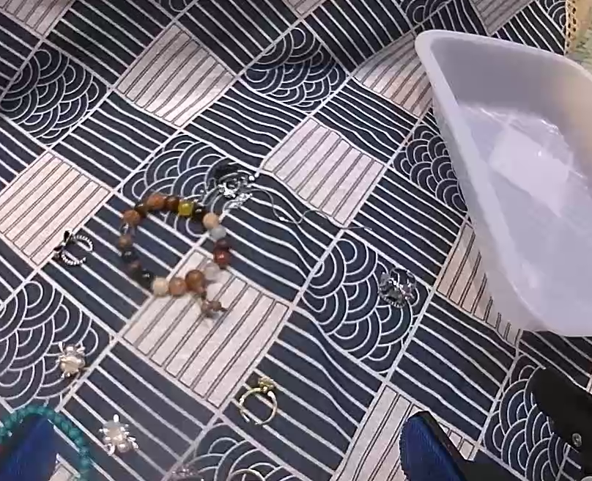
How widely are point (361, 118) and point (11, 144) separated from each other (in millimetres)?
295

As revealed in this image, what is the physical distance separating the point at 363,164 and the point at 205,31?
0.548 feet

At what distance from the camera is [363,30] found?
0.370m

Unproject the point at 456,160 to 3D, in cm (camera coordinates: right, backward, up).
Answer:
(12.5, -33.3, 6.3)

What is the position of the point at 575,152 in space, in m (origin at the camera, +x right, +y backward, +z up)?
(0.294, -0.400, 0.098)

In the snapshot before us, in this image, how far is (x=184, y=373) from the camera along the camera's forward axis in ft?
0.786

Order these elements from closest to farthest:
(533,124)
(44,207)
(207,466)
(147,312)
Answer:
1. (207,466)
2. (147,312)
3. (44,207)
4. (533,124)

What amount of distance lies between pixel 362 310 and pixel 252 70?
226 mm

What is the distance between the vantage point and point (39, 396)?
215 mm

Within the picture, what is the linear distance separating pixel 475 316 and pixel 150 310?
0.216m

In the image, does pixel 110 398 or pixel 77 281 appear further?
pixel 77 281

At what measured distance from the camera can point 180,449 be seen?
0.710 ft

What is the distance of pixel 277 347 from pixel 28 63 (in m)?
0.291

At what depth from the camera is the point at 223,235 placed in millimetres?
289

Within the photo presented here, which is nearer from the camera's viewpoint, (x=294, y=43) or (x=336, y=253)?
(x=336, y=253)

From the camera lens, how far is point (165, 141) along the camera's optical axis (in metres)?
0.330

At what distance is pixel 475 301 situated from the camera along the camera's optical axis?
30.1 cm

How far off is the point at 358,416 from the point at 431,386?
53 mm

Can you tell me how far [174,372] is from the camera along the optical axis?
0.239m

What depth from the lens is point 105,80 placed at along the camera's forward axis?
33.6cm

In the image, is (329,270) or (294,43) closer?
(329,270)

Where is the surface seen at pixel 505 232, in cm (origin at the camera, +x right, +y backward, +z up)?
(12.8, -25.5, 0.8)

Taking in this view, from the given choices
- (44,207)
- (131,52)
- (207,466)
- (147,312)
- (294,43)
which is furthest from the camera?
(294,43)
